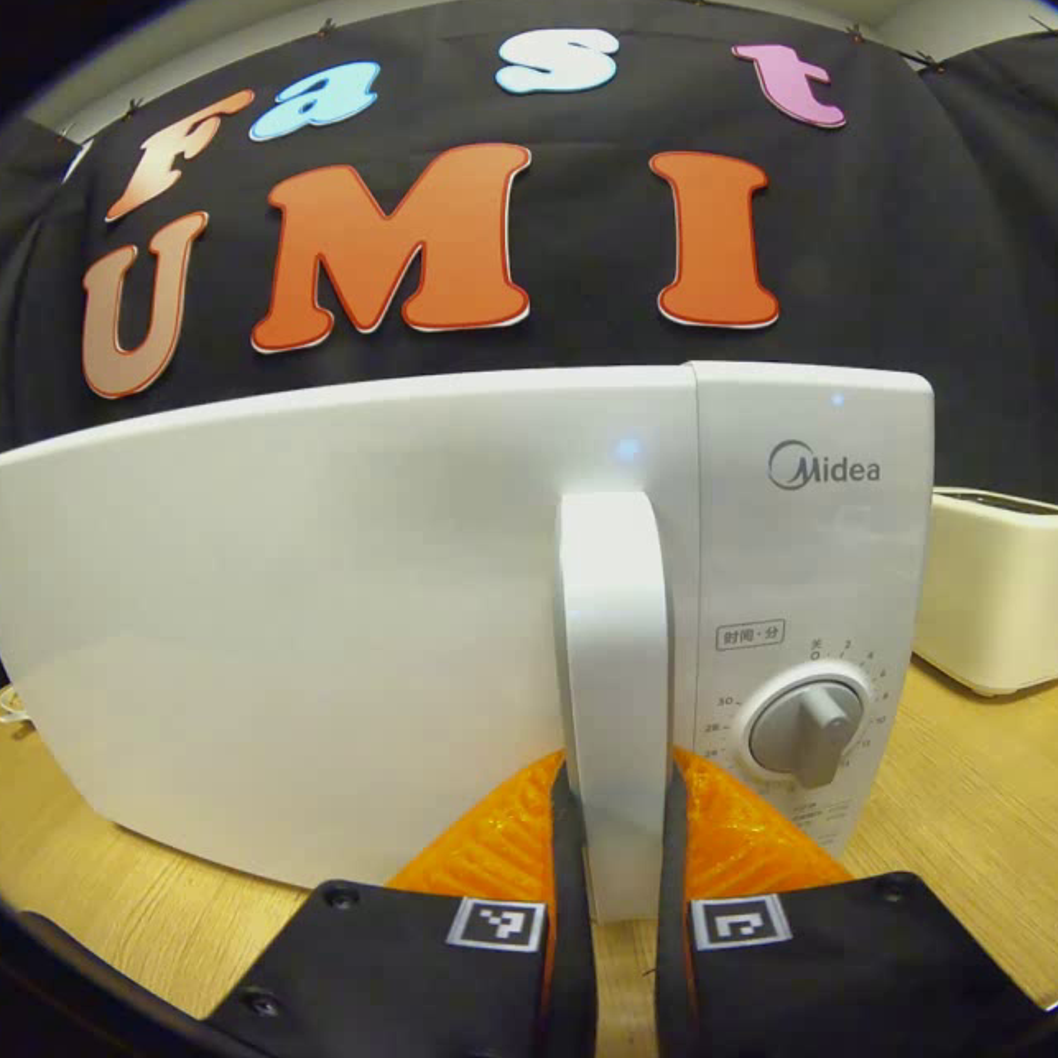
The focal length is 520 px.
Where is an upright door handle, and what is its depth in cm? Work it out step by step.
Location: (612, 617)
Opposite edges: (562, 704), (669, 701)
Size in the image = sqrt((669 - 562)**2 + (704 - 701)**2) = 107 px
Physical size ~ 2.2 cm
Distance = focal length * physical size / size in the image = 520 * 2.2 / 107 = 10.7 cm
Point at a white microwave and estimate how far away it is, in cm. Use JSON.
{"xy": [295, 635], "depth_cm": 12.1}
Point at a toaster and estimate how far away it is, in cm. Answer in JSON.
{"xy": [1009, 584], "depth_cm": 28.7}
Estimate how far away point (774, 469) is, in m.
0.121
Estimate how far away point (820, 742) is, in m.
0.122
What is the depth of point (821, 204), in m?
0.554
